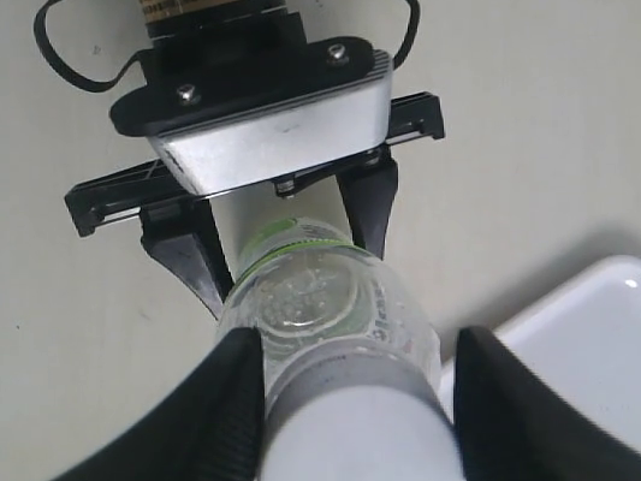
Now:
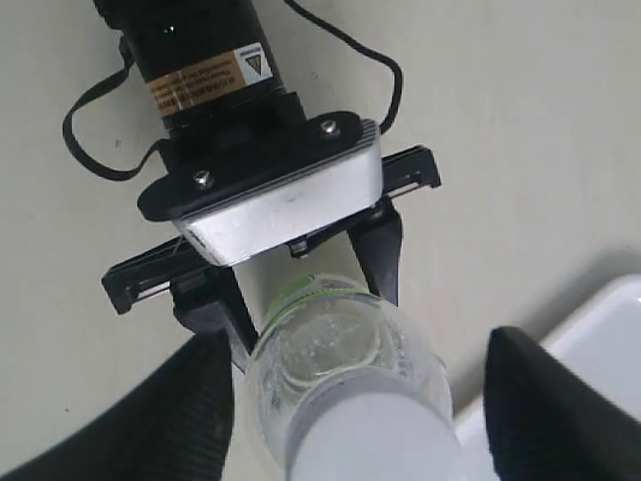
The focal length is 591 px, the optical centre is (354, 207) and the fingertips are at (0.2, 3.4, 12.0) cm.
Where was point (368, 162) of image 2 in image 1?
[377, 98]
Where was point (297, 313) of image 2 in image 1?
[281, 263]
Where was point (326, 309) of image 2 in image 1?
[312, 262]
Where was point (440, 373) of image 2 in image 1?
[430, 337]
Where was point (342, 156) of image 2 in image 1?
[348, 87]
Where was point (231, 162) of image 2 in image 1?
[221, 79]
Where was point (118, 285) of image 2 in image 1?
[82, 204]
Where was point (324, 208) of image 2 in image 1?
[321, 144]
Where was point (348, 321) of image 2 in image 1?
[334, 276]
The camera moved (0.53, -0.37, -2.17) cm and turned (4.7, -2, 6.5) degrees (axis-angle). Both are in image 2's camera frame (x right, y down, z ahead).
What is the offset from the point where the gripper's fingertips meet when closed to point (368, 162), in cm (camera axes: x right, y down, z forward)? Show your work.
Match in image 1: (377, 98)
Lens distortion: small
Corrected for the turn = (377, 98) rotated by (-4.7, 2, -6.5) degrees = (388, 144)
Disparity in x = 388 - 368 = 20 px
Pixels from centre = 388 - 354 = 34 px
Depth = (focal length · move right - pixels from centre · move ahead) / disparity = (591 · 0.53 - 34 · (-2.17)) / 20 = (313.23 - (-73.78)) / 20 = 387.01 / 20 = 19.4 cm
Right of the camera = (x - centre x) · depth / focal length = (368 - 354) · 19.4 / 591 = 0.5 cm
Down from the camera = (y - centre y) · depth / focal length = (162 - 207) · 19.4 / 591 = -1.5 cm
Offset = (right, down, depth) - fingertips = (0.5, -1.5, 19.4) - (0.2, 3.4, 12.0) = (0.3, -4.9, 7.4) cm
Between the fingers? no
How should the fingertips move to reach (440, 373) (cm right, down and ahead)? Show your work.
Match in image 1: (430, 337)
Lens distortion: small
Corrected for the turn = (430, 337) rotated by (-4.7, 2, -6.5) degrees = (470, 379)
Disparity in x = 470 - 440 = 30 px
Pixels from centre = 470 - 354 = 116 px
Depth = (focal length · move right - pixels from centre · move ahead) / disparity = (591 · 0.53 - 116 · (-2.17)) / 30 = (313.23 - (-251.72)) / 30 = 564.95 / 30 = 18.8 cm
Right of the camera = (x - centre x) · depth / focal length = (440 - 354) · 18.8 / 591 = 2.7 cm
Down from the camera = (y - centre y) · depth / focal length = (373 - 207) · 18.8 / 591 = 5.3 cm
Offset = (right, down, depth) - fingertips = (2.7, 5.3, 18.8) - (0.2, 3.4, 12.0) = (2.5, 1.9, 6.8) cm
Between the fingers? no
